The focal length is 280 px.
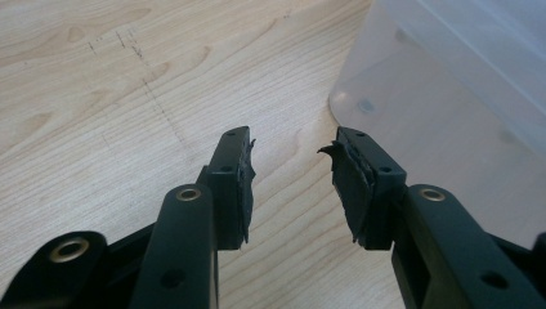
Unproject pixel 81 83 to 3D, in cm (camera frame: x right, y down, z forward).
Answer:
(-13.2, -5.0, 19.2)

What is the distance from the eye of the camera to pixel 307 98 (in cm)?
20.7

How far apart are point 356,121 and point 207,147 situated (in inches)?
3.89

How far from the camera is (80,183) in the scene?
16.6 cm

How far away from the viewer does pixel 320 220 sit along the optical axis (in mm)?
172

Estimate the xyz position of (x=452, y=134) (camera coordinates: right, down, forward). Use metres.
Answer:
(0.084, -0.009, 0.130)

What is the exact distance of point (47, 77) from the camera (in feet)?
0.627

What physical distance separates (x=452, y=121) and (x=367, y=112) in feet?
0.169

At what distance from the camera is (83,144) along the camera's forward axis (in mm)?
175

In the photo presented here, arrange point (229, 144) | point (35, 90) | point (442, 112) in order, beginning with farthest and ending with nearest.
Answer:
point (35, 90) → point (442, 112) → point (229, 144)

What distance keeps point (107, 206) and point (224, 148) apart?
0.360ft

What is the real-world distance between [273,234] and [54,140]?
14.9 centimetres

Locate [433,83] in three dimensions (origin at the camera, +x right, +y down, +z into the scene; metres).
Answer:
(0.072, -0.032, 0.125)

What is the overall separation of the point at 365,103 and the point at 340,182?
0.270ft

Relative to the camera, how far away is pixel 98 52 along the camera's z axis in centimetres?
20.4

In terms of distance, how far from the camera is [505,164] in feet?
0.376

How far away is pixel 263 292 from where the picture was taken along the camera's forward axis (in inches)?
6.01

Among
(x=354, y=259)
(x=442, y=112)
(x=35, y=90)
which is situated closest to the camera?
(x=442, y=112)

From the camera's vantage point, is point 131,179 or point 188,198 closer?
point 188,198

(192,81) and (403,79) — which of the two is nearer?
(403,79)

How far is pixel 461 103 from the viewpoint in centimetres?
11.8

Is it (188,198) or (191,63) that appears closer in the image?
(188,198)

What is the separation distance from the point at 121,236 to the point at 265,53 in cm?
16.2
